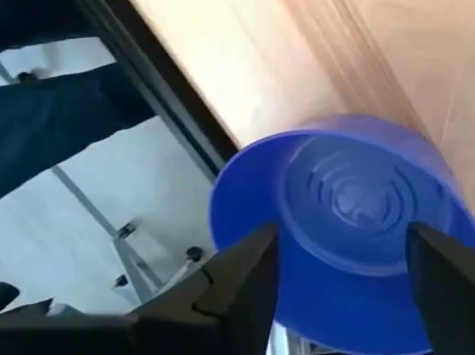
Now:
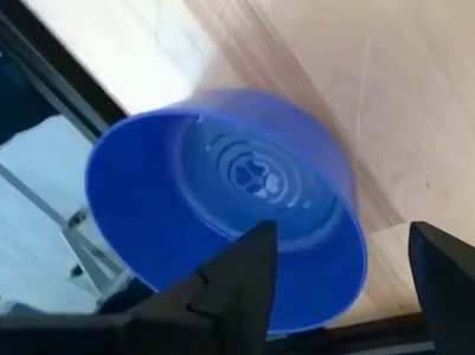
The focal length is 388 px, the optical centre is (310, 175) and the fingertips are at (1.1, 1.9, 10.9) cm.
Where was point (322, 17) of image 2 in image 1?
[421, 24]
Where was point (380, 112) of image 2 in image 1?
[470, 118]
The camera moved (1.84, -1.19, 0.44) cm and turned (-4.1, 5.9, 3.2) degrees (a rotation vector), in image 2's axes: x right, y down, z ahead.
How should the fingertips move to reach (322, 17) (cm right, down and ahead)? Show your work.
Match in image 1: (421, 24)
Lens distortion: small
Without the rotation = (421, 24) rotated by (4.1, -5.9, -3.2) degrees = (372, -10)
Parallax in x = 372 - 322 = 50 px
Pixels from centre = 372 - 310 = 62 px
Depth = (focal length * move right - pixels from centre * move ahead) / parallax = (388 * 1.84 - 62 * 0.44) / 50 = (713.92 - 27.28) / 50 = 686.64 / 50 = 13.7 cm
Right of the camera = (x - centre x) * depth / focal length = (322 - 310) * 13.7 / 388 = 0.4 cm
Down from the camera = (y - centre y) * depth / focal length = (17 - 175) * 13.7 / 388 = -5.6 cm
Offset = (right, down, depth) - fingertips = (0.4, -5.6, 13.7) - (1.1, 1.9, 10.9) = (-0.7, -7.5, 2.8) cm
Would closing now pinch that exact spot? no
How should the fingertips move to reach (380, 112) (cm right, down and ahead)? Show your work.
Match in image 1: (470, 118)
Lens distortion: small
Without the rotation = (470, 118) rotated by (4.1, -5.9, -3.2) degrees = (423, 84)
Parallax in x = 423 - 380 = 43 px
Pixels from centre = 423 - 310 = 113 px
Depth = (focal length * move right - pixels from centre * move ahead) / parallax = (388 * 1.84 - 113 * 0.44) / 43 = (713.92 - 49.72) / 43 = 664.2 / 43 = 15.4 cm
Right of the camera = (x - centre x) * depth / focal length = (380 - 310) * 15.4 / 388 = 2.8 cm
Down from the camera = (y - centre y) * depth / focal length = (112 - 175) * 15.4 / 388 = -2.5 cm
Offset = (right, down, depth) - fingertips = (2.8, -2.5, 15.4) - (1.1, 1.9, 10.9) = (1.7, -4.4, 4.5) cm
Would closing now pinch that exact spot? no
